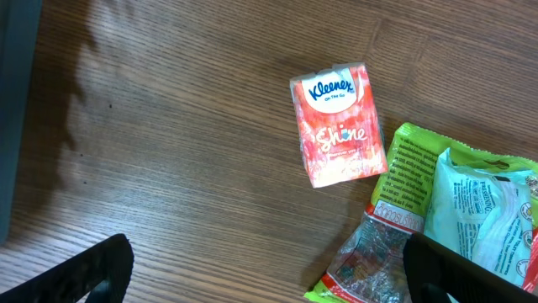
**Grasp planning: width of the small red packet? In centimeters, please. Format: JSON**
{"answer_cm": 5.0}

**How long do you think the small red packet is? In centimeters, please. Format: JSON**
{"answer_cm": 7.4}

